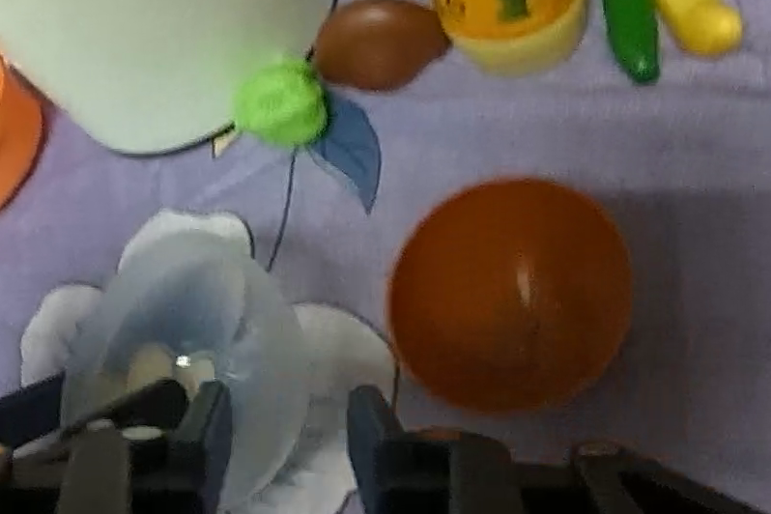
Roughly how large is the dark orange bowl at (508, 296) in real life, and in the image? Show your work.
Actual span ≈ 6.4 cm
Opposite edges: (509, 177), (509, 414)
Span in the image = 414 - 177 = 237 px
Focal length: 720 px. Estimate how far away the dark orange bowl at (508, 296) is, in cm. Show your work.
Depth = focal length * actual span / span in the image = 720 * 6.4 / 237 = 19.4 cm
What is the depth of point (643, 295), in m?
0.19
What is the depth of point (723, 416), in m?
0.16
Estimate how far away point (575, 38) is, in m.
0.23
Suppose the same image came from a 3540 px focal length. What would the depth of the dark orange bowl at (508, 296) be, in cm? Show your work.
Depth = focal length * actual span / span in the image = 3540 * 6.4 / 237 = 95.6 cm
